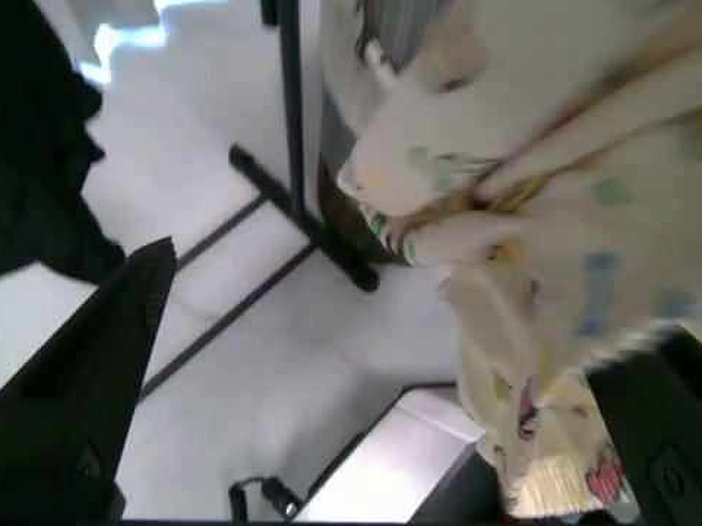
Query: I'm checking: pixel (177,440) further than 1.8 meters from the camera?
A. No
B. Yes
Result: A. No
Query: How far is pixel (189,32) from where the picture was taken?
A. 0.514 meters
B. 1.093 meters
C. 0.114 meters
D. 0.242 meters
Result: B. 1.093 meters
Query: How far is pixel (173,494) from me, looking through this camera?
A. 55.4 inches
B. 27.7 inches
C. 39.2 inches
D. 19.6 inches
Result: B. 27.7 inches
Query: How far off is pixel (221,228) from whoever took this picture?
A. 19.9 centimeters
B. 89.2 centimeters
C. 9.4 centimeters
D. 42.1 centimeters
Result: B. 89.2 centimeters
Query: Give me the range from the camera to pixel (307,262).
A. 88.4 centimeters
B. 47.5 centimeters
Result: A. 88.4 centimeters
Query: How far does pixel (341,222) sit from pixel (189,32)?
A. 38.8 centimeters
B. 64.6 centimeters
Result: B. 64.6 centimeters
